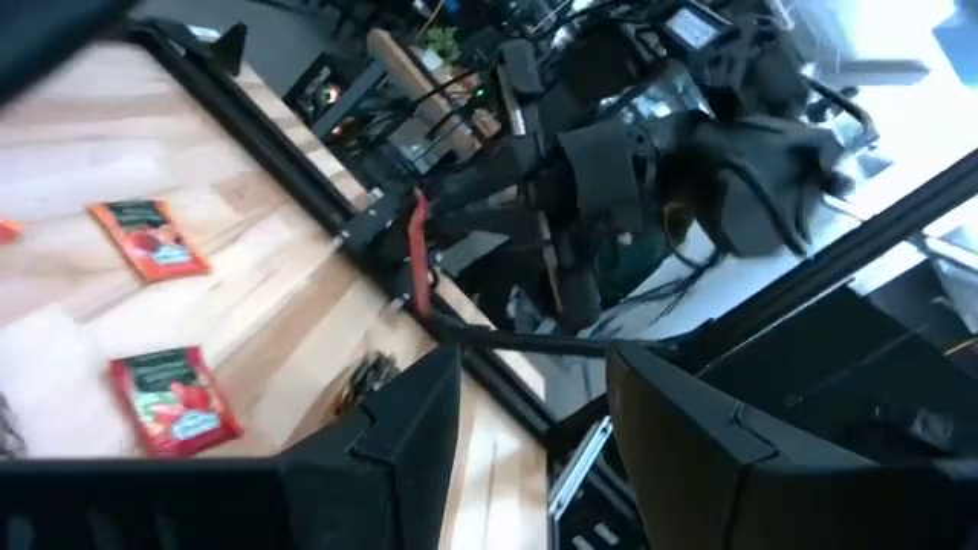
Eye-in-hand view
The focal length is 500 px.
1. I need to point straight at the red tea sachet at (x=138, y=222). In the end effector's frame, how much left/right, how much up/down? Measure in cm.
Go 29.5 cm to the left and 3.5 cm down.
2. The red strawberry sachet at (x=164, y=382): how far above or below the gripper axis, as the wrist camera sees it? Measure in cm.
It's 12.1 cm down.
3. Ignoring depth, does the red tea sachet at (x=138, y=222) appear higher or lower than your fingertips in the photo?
The red tea sachet at (x=138, y=222) is higher in the photo.
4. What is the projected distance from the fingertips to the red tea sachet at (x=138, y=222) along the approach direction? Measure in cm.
Something like 28.7 cm.
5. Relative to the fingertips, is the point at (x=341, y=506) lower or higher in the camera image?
The point at (x=341, y=506) is lower in the camera image.
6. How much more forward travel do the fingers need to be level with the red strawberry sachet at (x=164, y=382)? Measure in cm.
About 18.7 cm.
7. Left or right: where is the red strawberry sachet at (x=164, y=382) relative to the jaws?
The answer is left.
